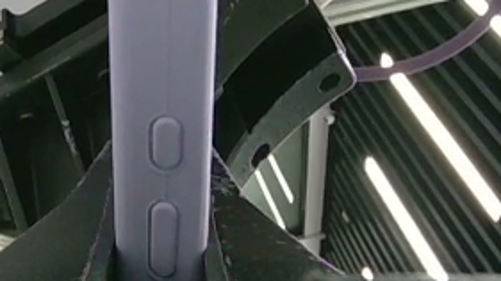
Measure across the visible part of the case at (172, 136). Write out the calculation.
True size ≈ 1.2 cm
Opposite edges: (113, 136), (211, 136)
Apparent size = 211 - 113 = 98 px
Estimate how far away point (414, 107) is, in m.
3.634
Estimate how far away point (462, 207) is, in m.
3.424
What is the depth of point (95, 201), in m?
0.105
